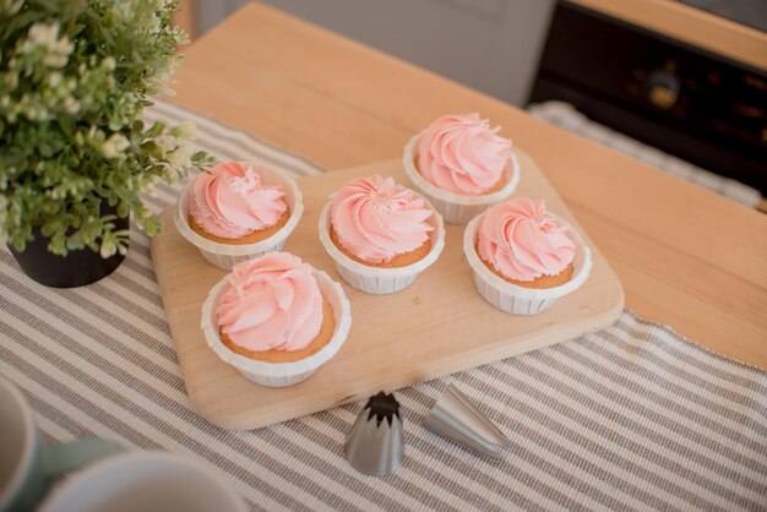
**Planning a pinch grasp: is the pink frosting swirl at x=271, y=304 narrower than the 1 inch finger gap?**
No

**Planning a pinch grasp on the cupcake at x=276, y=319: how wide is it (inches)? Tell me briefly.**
Just about 2.9 inches.

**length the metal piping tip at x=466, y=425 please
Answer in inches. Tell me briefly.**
It measures roughly 1.7 inches.

